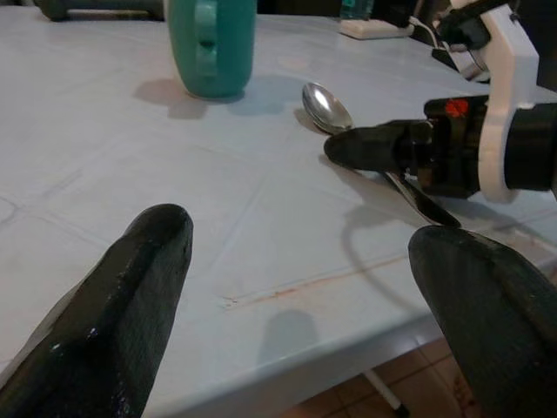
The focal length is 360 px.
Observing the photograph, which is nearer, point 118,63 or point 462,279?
point 462,279

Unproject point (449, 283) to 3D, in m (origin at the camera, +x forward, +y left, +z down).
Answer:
(0.084, -0.040, 0.018)

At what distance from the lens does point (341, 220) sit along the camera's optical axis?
0.21m

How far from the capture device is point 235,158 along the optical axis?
0.26m

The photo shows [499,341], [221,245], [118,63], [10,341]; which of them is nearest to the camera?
[499,341]

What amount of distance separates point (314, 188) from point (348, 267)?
6.9 centimetres

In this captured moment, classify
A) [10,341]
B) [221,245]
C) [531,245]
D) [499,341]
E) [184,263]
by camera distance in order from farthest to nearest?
1. [531,245]
2. [221,245]
3. [10,341]
4. [184,263]
5. [499,341]

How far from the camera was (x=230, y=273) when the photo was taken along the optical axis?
0.556 ft

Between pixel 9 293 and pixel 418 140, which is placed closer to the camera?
pixel 9 293

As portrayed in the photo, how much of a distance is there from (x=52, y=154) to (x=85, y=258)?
10.9 centimetres

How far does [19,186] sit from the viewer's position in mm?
204

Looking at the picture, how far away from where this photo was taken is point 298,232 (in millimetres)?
200

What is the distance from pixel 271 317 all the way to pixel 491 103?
156 millimetres

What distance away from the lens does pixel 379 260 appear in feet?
0.62

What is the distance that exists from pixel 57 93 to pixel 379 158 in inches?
11.38

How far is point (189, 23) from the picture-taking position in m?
0.28

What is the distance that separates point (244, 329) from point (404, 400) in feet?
2.91

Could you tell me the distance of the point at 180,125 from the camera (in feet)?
0.94

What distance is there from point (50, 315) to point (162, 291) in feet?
0.07

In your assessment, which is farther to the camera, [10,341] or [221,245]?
[221,245]

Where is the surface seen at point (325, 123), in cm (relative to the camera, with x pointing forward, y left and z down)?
(29.9, -3.7, -7.2)

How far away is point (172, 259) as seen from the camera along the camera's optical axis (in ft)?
0.28

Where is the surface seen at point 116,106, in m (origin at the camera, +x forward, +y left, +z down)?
(0.304, 0.143, -0.088)
